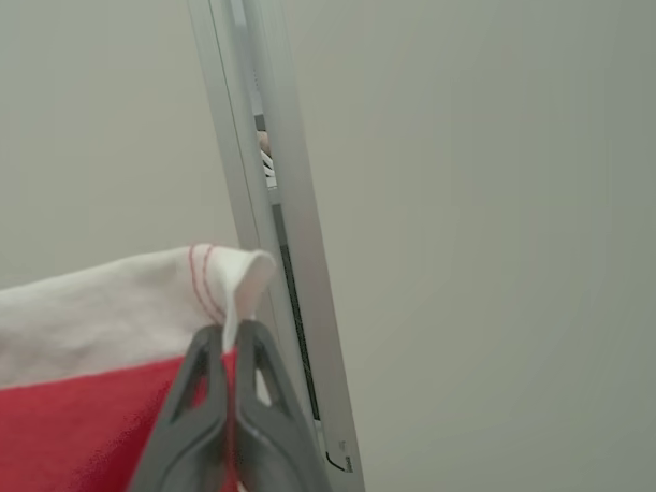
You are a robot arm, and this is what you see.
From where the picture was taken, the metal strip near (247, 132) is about 49.0cm away.
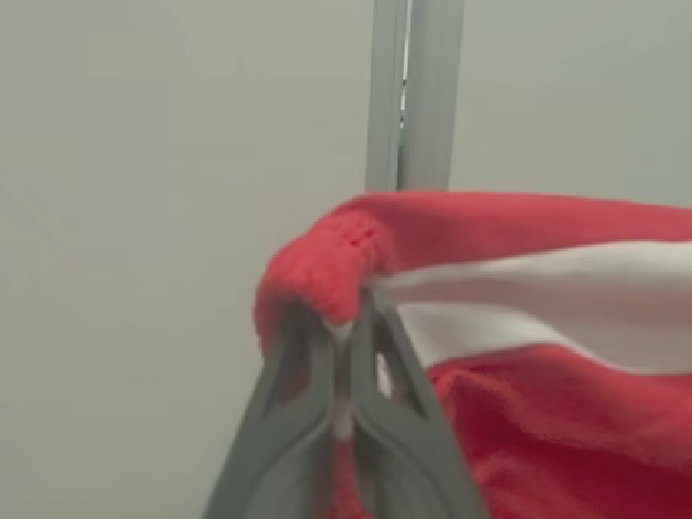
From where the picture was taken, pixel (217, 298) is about 49.3cm away.
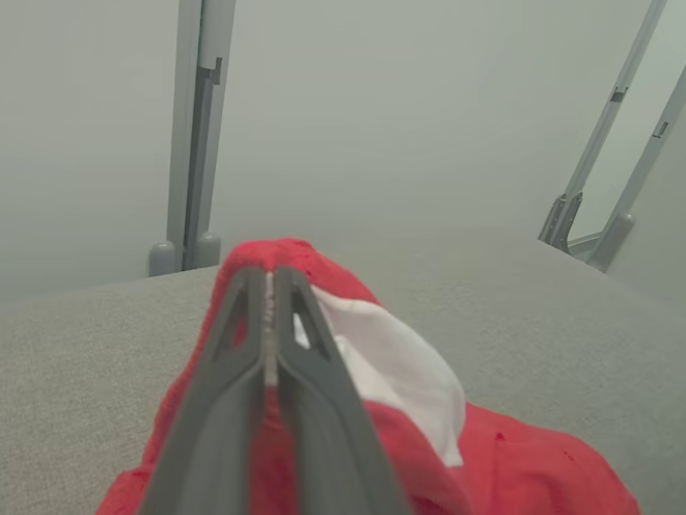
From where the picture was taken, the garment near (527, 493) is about 23.7cm away.
